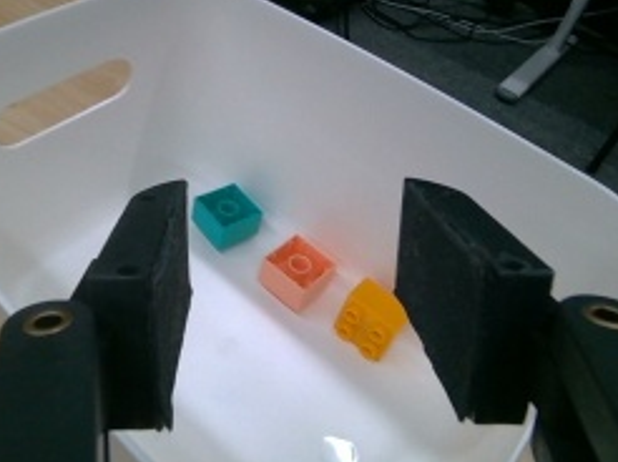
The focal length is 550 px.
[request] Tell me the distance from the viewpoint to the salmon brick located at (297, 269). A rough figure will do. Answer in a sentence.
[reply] The z-distance from the camera to the salmon brick located at (297, 269) is 31 cm.
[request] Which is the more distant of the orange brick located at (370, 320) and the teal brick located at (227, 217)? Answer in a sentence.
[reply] Depth comparison of the orange brick located at (370, 320) and the teal brick located at (227, 217): the farther is the teal brick.
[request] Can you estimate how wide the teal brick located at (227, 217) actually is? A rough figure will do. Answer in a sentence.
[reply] The width across the teal brick located at (227, 217) works out to 3 cm.
